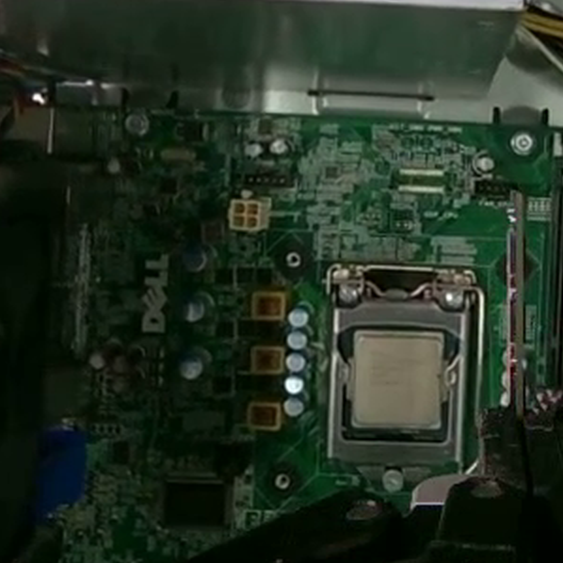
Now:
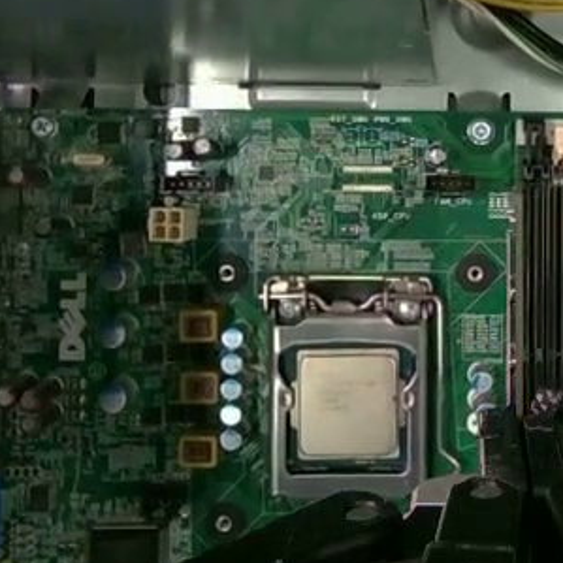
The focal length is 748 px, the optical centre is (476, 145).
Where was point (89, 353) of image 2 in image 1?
[168, 325]
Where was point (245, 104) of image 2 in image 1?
[313, 110]
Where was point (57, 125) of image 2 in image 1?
[148, 122]
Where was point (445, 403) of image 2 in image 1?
[482, 383]
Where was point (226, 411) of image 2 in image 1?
[290, 381]
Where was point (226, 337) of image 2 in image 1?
[293, 317]
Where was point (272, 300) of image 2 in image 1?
[333, 285]
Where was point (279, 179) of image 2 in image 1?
[343, 178]
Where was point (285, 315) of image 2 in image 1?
[344, 299]
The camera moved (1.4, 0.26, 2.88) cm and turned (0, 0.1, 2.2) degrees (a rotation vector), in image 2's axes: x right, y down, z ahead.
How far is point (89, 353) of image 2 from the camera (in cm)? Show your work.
Match in image 1: (168, 325)
Lens distortion: small
Corrected for the turn = (168, 325) rotated by (0, -0.1, -2.2) degrees = (174, 337)
Parallax in x = 174 - 89 = 85 px
Pixels from centre = 174 - 476 = -302 px
Depth = (focal length · move right - pixels from centre · move ahead) / parallax = (748 · 1.4 - (-302) · 2.88) / 85 = (1047.2 - (-869.76)) / 85 = 1916.96 / 85 = 22.6 cm
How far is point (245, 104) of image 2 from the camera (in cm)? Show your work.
Match in image 1: (313, 110)
Lens distortion: small
Corrected for the turn = (313, 110) rotated by (0, -0.1, -2.2) degrees = (310, 116)
Parallax in x = 310 - 245 = 65 px
Pixels from centre = 310 - 476 = -166 px
Depth = (focal length · move right - pixels from centre · move ahead) / parallax = (748 · 1.4 - (-166) · 2.88) / 65 = (1047.2 - (-478.08)) / 65 = 1525.28 / 65 = 23.5 cm
